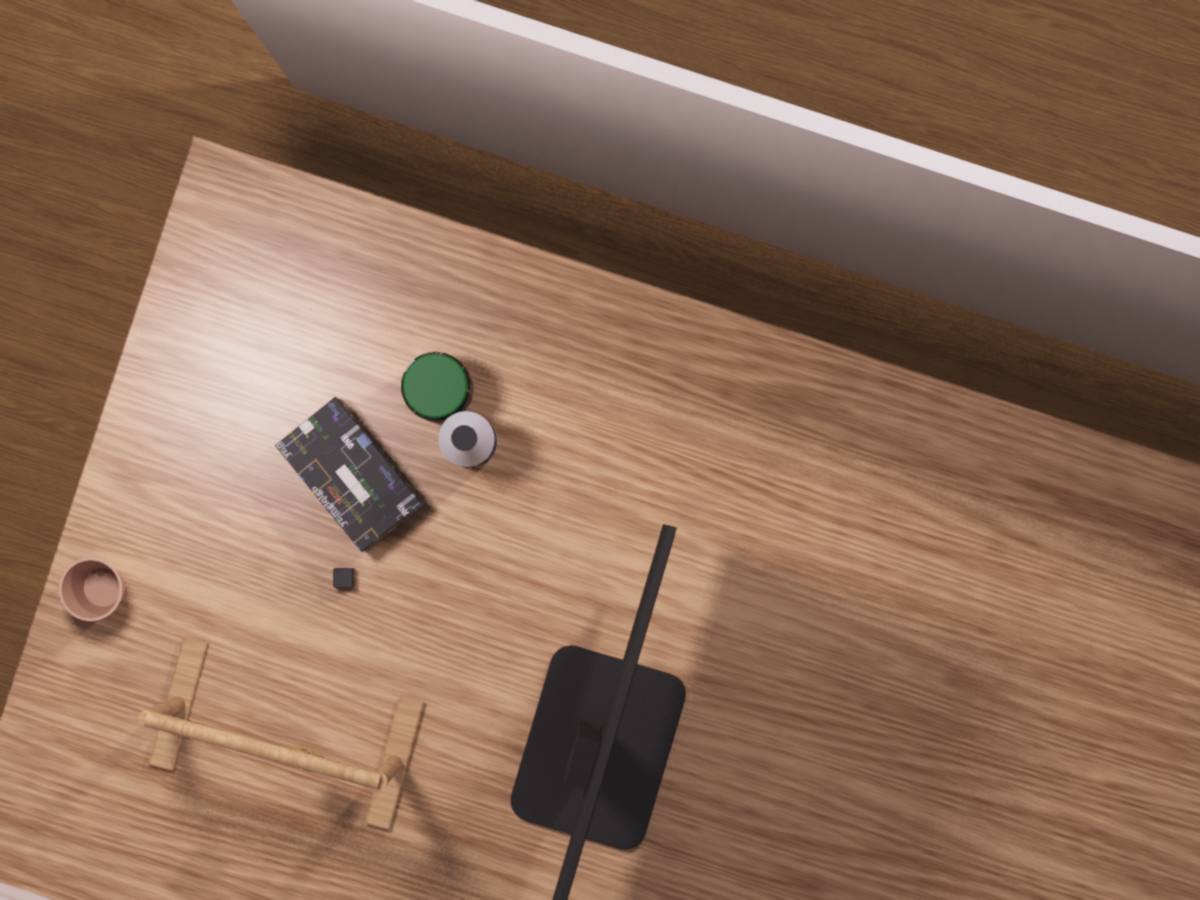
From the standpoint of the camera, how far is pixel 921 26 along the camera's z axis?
421.5 centimetres

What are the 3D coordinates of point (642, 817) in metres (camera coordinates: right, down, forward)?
(0.051, 0.444, 3.437)

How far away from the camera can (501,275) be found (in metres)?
3.462

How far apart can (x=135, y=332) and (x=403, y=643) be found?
19.66 inches

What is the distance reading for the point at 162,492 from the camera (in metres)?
3.456

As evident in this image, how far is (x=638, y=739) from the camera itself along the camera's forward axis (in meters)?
3.439

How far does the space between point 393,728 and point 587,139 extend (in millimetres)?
816

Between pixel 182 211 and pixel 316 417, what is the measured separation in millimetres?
310

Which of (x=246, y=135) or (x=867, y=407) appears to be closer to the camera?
(x=867, y=407)

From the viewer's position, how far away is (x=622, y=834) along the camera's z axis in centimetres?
343.7

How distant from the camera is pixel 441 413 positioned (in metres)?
3.349

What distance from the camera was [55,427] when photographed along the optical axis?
13.788 ft

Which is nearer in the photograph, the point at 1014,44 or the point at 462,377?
the point at 462,377

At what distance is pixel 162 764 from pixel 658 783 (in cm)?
60.0

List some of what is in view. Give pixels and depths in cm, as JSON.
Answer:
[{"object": "bottle", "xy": [468, 440], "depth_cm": 328.0}, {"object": "box", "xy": [349, 474], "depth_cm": 339.7}]

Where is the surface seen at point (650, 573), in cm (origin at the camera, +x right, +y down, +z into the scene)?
(5.7, 13.9, 321.3)

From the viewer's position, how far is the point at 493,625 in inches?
135.92
